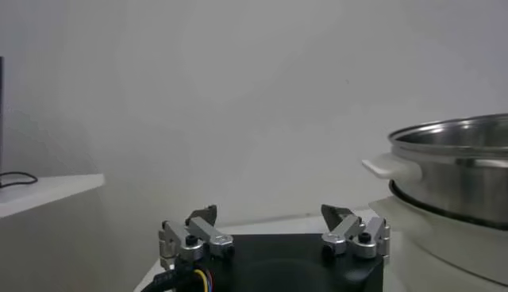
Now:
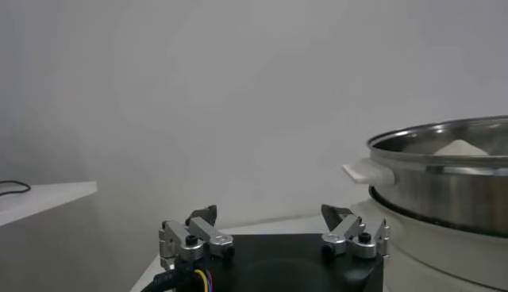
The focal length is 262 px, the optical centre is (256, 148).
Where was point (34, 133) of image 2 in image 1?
[41, 125]
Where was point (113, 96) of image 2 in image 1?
[121, 88]
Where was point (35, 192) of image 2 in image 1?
[42, 184]
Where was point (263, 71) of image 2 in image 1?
[275, 64]
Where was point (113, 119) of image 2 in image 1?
[120, 112]
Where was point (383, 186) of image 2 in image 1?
[409, 181]
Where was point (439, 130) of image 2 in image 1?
[466, 126]
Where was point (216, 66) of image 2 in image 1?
[226, 58]
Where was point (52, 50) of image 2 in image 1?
[60, 41]
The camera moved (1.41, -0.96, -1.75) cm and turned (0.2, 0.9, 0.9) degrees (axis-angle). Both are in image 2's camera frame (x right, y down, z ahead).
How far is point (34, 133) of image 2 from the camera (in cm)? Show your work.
Match in image 1: (41, 125)
Lens distortion: small
Without the rotation = (41, 125) rotated by (-0.2, -0.9, -0.9) degrees = (34, 129)
Disparity in y = 129 - 133 = -4 px, too small to triangulate
Estimated depth ~ 71.1 cm
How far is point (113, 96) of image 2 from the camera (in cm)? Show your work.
Match in image 1: (121, 88)
Lens distortion: small
Without the rotation = (121, 88) rotated by (-0.2, -0.9, -0.9) degrees = (115, 91)
Disparity in y = 91 - 96 = -5 px, too small to triangulate
Estimated depth ~ 68.6 cm
